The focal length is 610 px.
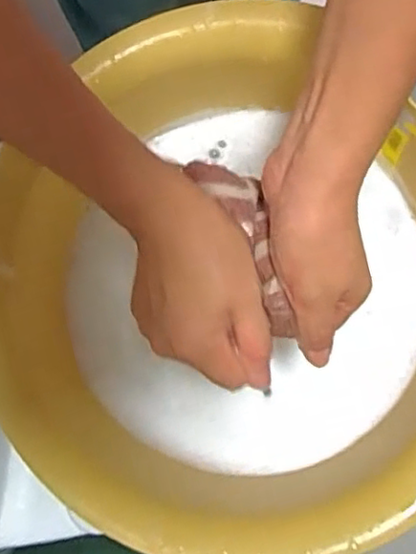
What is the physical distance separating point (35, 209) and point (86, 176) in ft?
0.532

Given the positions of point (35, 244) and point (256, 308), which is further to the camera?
point (35, 244)

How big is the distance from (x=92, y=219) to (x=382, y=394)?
0.262m

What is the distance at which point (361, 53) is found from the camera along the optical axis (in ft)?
0.860

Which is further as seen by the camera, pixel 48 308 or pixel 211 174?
pixel 48 308

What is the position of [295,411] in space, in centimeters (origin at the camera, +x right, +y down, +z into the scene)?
(6.5, 9.8, 47.0)

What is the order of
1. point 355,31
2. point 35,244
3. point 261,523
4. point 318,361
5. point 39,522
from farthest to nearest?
point 39,522, point 35,244, point 261,523, point 318,361, point 355,31

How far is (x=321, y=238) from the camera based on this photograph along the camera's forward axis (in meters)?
0.299

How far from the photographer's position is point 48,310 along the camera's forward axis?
0.457 m

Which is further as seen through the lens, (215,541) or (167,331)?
(215,541)

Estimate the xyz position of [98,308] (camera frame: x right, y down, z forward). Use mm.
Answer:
(-85, 24, 492)

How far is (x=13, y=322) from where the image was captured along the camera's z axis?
1.407 feet

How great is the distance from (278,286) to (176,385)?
18.9 centimetres

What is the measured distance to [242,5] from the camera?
1.374ft

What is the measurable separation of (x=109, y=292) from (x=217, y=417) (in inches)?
5.03

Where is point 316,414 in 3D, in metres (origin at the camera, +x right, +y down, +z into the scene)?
(0.080, 0.100, 0.467)

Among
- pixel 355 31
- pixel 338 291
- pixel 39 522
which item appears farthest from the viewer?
pixel 39 522

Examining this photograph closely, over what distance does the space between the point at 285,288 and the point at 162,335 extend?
0.228ft

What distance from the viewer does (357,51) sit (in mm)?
263

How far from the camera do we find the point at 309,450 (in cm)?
46.0

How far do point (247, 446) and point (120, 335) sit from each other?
12.7 cm

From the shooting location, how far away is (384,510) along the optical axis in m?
0.372

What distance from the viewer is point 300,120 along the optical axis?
0.974ft
